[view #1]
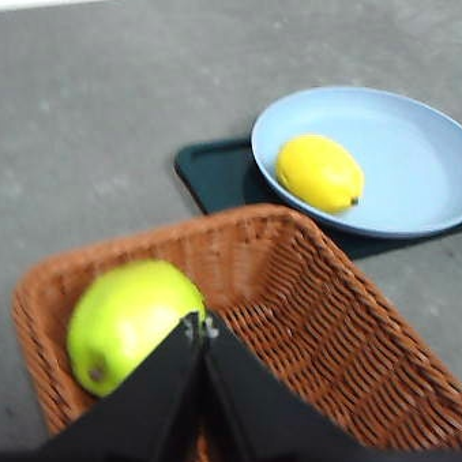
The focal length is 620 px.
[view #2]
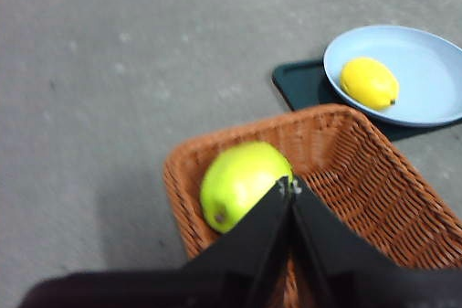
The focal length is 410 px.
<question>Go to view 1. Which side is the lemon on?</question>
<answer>right</answer>
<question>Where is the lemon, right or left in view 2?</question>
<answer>right</answer>
